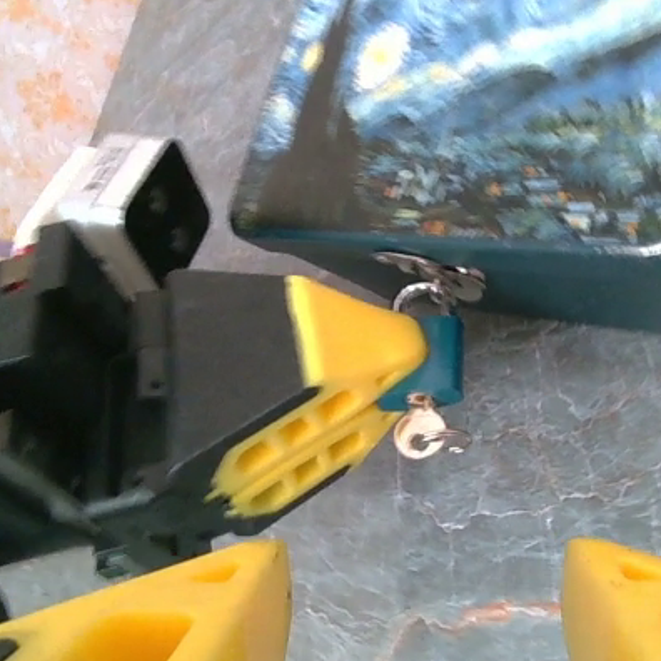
> how far do the fingers have to go forward to get to the small silver key
A) 4.1 cm
B) 8.2 cm
B)
> how far do the fingers have to go forward to get to the night-sky box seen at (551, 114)
A) 8.8 cm
B) 5.0 cm
C) 2.8 cm
D) 1.6 cm
A)
> how far do the fingers have to go forward to get to the padlock
A) 14.0 cm
B) 33.7 cm
C) 21.8 cm
D) 9.1 cm
D)
> The padlock sideways from the fingers: how far?
right: 0.5 cm
> What left-right shift would put the TCP in line with the small silver key?
left: 0.1 cm
> Distance and direction, both horizontal and vertical, from the gripper's aim to the night-sky box?
A) left: 2.9 cm, up: 5.0 cm
B) left: 2.9 cm, down: 5.0 cm
C) right: 2.9 cm, down: 5.0 cm
D) right: 2.9 cm, up: 5.0 cm
D)
